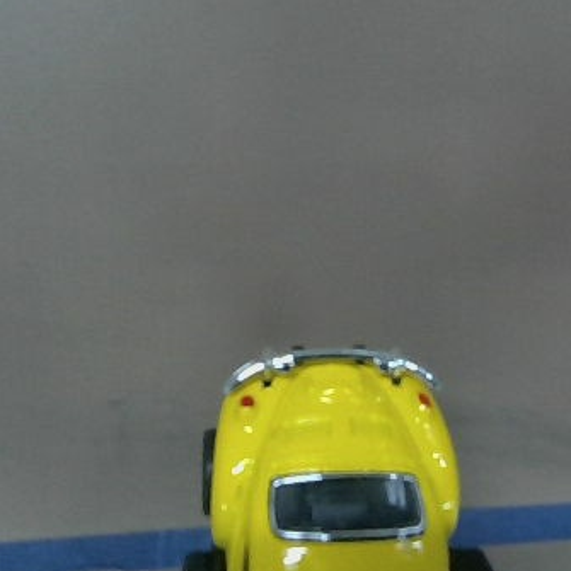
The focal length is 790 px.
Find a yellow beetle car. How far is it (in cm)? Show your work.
Pixel: (329, 459)
Edges: (212, 533), (452, 533)
Size in the image = 452 - 212 = 240 px
True size ~ 4.2 cm
Depth = focal length * true size / size in the image = 790 * 4.2 / 240 = 13.8 cm
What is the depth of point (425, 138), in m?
0.18
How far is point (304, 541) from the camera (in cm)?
13.2
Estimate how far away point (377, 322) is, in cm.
18.9
